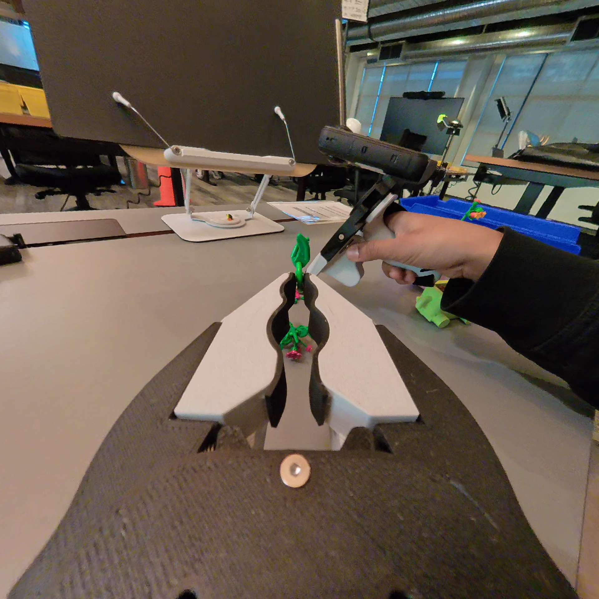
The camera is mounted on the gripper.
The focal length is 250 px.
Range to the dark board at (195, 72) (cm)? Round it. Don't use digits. Thirty-seven centimetres.
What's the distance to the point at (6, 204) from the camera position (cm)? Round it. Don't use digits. Two hundred twenty-three centimetres.
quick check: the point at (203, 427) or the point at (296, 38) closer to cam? The point at (203, 427).
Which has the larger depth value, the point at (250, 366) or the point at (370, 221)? The point at (370, 221).
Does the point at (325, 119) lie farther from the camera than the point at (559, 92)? No.
